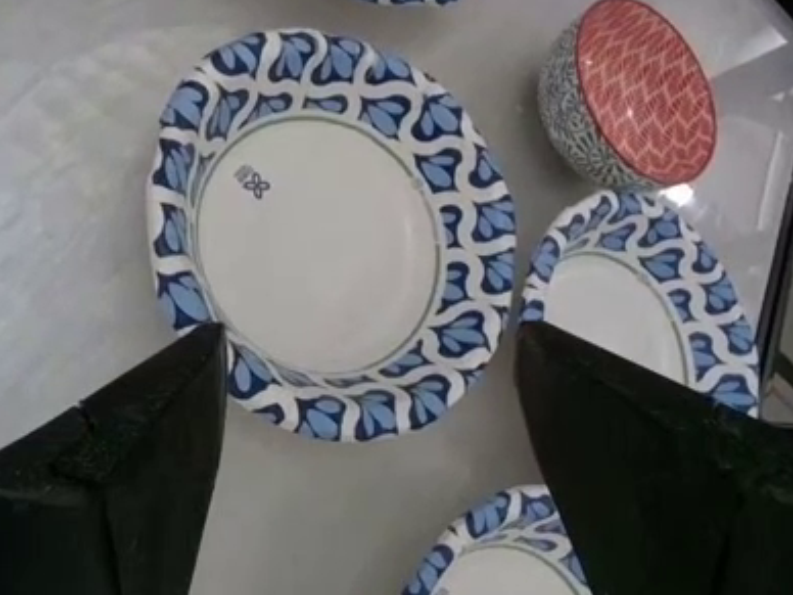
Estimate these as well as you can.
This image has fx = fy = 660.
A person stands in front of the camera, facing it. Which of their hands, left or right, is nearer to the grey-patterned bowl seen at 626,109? left
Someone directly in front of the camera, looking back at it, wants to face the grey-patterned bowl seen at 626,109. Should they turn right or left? left
